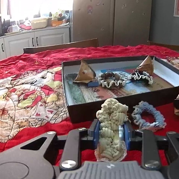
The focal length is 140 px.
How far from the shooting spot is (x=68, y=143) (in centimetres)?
8.5

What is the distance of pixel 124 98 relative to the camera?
0.244 meters

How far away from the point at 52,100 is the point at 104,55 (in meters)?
0.331

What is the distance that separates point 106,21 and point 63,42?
641mm

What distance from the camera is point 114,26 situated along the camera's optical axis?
4.690 feet

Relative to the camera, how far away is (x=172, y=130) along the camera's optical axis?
211 mm

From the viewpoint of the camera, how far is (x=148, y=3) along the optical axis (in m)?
1.346

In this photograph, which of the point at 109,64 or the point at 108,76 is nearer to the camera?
the point at 108,76

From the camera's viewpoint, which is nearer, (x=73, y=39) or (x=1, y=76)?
(x=1, y=76)

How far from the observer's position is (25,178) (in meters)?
0.049

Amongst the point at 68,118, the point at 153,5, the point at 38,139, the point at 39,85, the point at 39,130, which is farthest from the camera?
the point at 153,5

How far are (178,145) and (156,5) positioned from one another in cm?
181.5

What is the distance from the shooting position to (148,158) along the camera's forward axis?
0.062 metres

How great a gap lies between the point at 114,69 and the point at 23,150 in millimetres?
396

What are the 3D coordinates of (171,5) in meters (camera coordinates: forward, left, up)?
(1.136, -0.834, 0.907)

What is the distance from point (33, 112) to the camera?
0.277 metres

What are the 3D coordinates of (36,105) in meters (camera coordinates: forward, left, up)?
(0.292, 0.116, -0.035)
